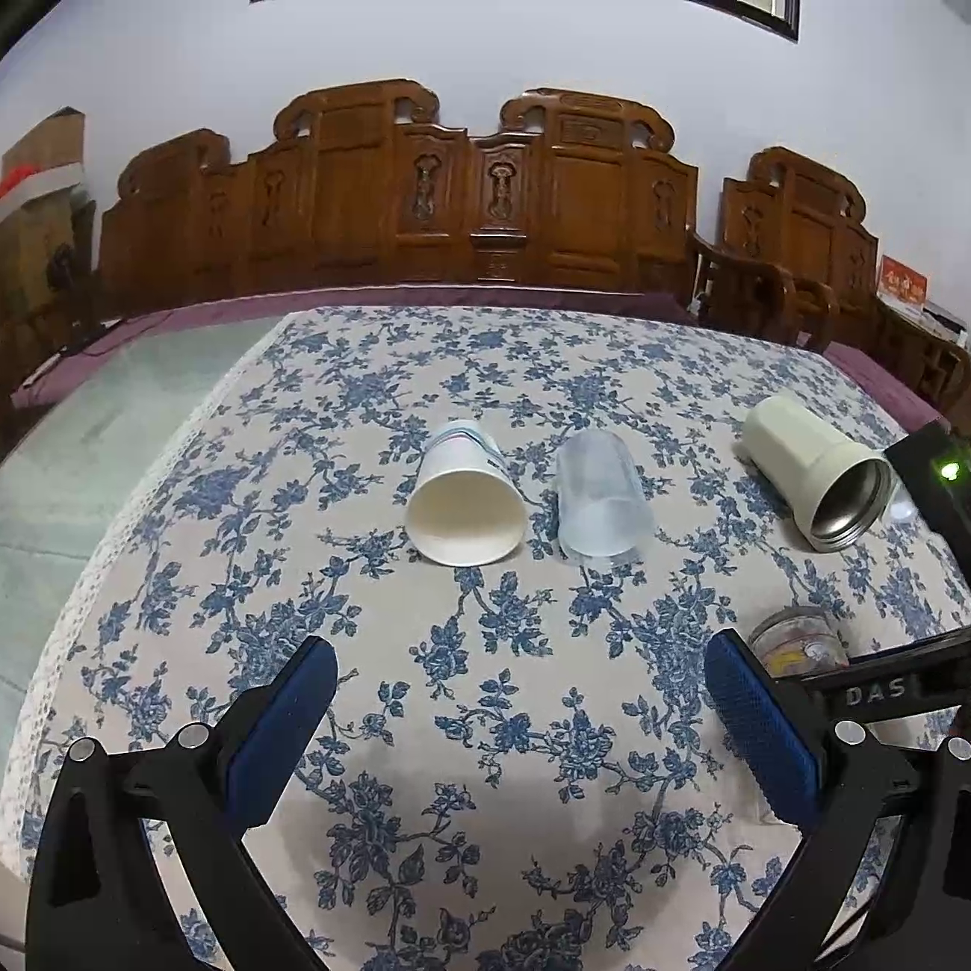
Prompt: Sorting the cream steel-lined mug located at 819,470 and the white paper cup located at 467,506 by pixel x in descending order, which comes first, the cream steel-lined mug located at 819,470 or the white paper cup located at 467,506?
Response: The cream steel-lined mug

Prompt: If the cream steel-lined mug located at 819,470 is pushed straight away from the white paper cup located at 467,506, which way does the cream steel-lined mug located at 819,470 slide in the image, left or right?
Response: Right

